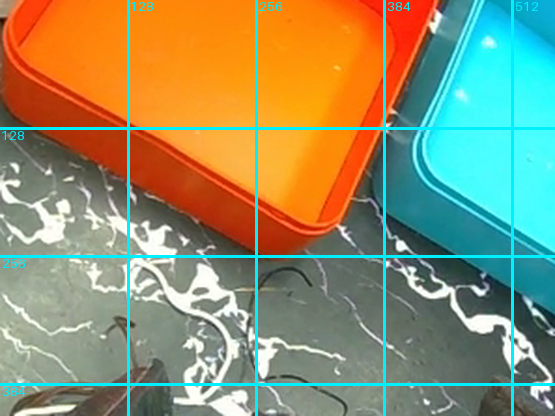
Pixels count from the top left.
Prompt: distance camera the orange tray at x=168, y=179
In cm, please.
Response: 41.6

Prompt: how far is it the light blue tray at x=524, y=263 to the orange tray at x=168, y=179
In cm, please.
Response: 21.1

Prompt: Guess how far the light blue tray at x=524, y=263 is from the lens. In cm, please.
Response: 46.7

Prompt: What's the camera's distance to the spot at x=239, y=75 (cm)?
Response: 47.8

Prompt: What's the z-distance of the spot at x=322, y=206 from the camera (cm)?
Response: 46.7

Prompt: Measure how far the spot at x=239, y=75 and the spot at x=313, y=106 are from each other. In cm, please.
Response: 4.7

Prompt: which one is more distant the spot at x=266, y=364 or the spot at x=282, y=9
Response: spot at x=282, y=9

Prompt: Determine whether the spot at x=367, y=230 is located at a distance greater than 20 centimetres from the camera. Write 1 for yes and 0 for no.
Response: 1

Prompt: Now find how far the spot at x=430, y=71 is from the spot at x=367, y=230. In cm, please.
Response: 10.8

